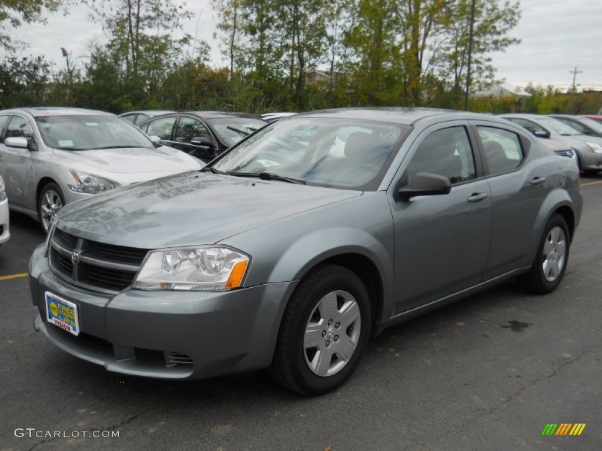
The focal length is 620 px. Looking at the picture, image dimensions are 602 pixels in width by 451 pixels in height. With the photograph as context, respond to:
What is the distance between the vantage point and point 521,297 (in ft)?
17.4

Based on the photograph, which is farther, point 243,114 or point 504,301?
point 243,114

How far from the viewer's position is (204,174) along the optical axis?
4355mm

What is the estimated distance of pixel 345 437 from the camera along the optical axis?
9.64ft

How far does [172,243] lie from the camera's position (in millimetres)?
2986

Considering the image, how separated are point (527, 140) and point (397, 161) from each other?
1.89 meters

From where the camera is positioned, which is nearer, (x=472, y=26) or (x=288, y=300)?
(x=288, y=300)

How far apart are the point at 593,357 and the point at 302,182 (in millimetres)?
2199

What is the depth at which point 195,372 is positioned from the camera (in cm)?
293

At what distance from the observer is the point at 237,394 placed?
335 centimetres

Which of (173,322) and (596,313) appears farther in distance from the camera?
(596,313)

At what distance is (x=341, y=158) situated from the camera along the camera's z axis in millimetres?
4035

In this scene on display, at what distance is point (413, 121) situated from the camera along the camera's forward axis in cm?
421

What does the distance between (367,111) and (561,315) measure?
2208 mm

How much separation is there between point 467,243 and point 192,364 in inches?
84.2

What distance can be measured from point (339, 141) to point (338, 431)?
1.96 meters

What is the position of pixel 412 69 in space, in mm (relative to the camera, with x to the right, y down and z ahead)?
(5149, -7214, 28500)

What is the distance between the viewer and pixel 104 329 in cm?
296

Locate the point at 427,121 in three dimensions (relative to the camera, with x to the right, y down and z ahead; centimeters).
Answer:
(87, -71, 424)

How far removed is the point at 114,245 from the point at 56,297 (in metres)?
0.47

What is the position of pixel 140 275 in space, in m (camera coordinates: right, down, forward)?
(-0.77, 0.24, 2.96)

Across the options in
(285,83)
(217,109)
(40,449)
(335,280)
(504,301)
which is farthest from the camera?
(285,83)

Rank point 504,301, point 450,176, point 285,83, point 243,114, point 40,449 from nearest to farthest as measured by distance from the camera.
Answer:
point 40,449, point 450,176, point 504,301, point 243,114, point 285,83
